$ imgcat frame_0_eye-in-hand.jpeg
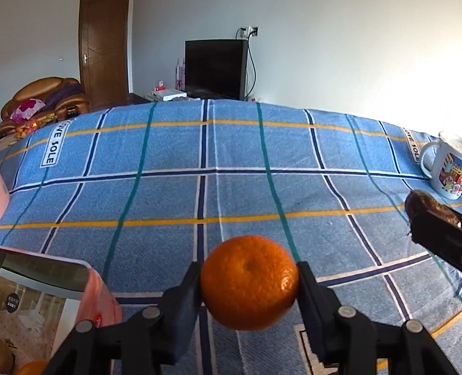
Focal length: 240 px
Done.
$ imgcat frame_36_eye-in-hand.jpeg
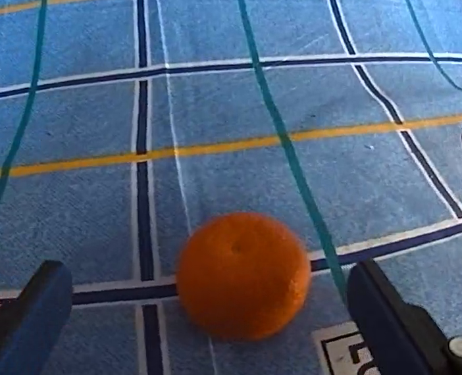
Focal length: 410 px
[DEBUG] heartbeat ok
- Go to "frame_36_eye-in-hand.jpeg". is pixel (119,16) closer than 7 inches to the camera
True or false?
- False.
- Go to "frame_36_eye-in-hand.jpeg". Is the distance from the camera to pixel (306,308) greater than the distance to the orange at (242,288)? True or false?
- True.
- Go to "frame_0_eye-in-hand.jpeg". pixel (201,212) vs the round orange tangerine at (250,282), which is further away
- Pixel (201,212).
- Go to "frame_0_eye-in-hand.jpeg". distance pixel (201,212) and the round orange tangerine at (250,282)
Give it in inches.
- Around 5.4 inches.
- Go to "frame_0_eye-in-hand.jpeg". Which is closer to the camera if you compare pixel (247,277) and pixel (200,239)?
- Pixel (247,277).
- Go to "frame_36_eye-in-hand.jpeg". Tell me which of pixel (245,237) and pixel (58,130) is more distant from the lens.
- Pixel (58,130).
